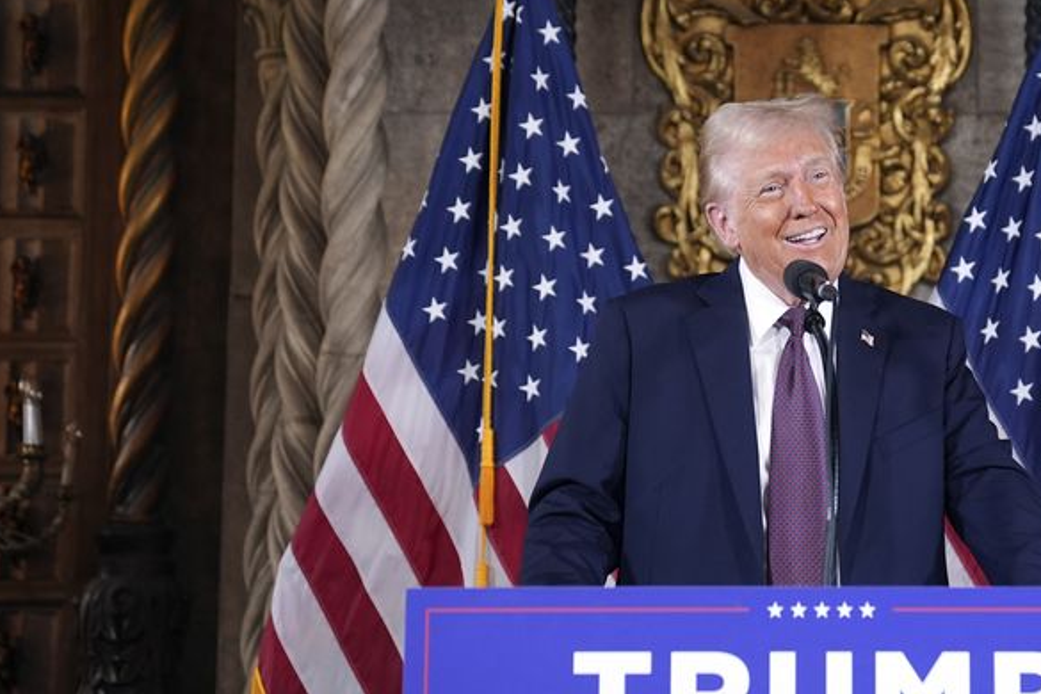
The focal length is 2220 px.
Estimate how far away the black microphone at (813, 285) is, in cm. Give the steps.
Edge pixels: (785, 287), (836, 287)
Real size parallel to the image plane ~ 7.2 cm
Apparent size = 836 - 785 = 51 px
Depth = focal length * real size / apparent size = 2220 * 7.2 / 51 = 313.4 cm
